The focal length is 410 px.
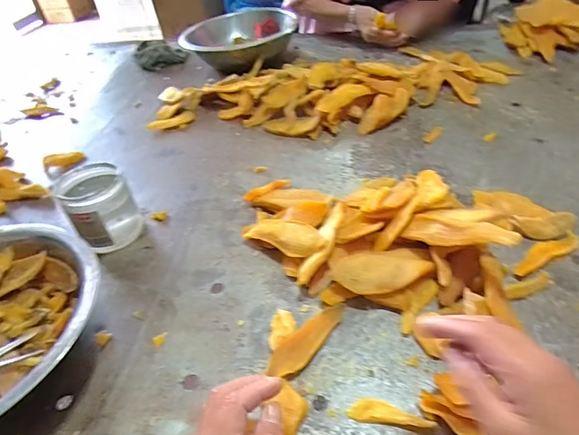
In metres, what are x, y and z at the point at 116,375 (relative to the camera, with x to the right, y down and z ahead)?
(-0.169, 0.155, 0.401)

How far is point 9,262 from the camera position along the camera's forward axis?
0.479m

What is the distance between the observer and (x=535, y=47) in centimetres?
94.6

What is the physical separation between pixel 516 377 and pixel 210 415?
0.663 feet

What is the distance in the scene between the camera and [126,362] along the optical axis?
1.353ft

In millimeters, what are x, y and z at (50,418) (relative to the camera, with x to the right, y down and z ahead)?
(-221, 185, 378)

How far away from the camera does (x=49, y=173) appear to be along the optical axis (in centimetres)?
72.9

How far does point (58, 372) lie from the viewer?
16.15 inches

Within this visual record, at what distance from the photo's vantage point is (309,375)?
391mm

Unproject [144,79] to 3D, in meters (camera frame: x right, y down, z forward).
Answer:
(-0.367, -0.350, 1.045)

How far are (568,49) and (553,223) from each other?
26.49 inches

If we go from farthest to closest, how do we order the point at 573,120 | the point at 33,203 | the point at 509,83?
the point at 509,83, the point at 573,120, the point at 33,203

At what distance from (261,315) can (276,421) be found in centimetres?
16.4

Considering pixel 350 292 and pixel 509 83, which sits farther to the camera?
pixel 509 83

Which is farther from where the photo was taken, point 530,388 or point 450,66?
point 450,66

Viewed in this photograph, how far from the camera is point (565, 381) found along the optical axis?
226 millimetres

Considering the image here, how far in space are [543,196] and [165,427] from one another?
1.793 feet

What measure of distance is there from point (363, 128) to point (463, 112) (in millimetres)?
193

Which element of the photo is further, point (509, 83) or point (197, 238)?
point (509, 83)

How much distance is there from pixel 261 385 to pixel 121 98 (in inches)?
33.96

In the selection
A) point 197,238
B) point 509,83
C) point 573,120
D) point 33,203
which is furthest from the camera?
point 509,83

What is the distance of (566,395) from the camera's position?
223mm

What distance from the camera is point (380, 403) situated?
1.178 ft
